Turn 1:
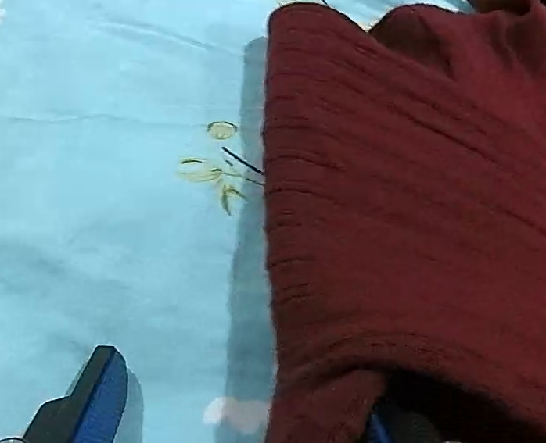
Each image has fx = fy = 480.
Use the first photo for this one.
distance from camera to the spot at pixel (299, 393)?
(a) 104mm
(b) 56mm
(a) 104mm
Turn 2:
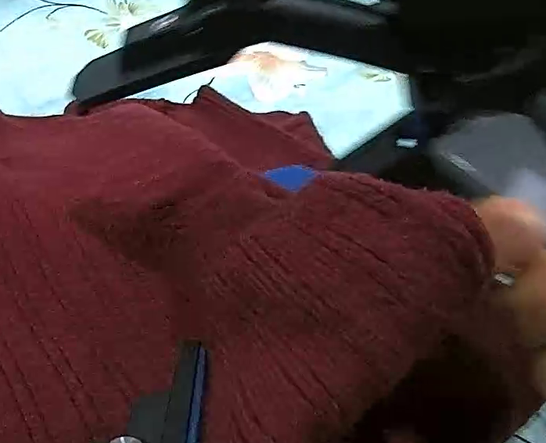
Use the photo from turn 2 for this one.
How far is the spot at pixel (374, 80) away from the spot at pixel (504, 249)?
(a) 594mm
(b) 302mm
(b) 302mm
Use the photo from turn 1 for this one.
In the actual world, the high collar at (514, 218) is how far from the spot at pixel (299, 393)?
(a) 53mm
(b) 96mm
(b) 96mm
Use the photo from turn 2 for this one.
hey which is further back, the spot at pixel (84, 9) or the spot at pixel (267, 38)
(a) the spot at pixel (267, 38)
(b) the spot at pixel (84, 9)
(b) the spot at pixel (84, 9)
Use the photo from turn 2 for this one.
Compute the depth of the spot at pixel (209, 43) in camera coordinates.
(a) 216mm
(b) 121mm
(b) 121mm
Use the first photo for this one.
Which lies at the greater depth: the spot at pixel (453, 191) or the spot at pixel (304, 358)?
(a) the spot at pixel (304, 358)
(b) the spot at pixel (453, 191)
(b) the spot at pixel (453, 191)
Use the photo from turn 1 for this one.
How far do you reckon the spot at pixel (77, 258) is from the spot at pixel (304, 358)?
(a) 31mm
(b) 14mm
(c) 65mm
(c) 65mm
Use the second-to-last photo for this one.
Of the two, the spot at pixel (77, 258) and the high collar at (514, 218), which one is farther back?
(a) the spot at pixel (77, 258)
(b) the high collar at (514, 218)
(b) the high collar at (514, 218)
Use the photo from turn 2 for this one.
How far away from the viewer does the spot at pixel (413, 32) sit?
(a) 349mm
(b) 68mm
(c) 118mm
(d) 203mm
(c) 118mm
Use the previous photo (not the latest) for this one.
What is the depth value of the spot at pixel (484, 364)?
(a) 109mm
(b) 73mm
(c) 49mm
(a) 109mm
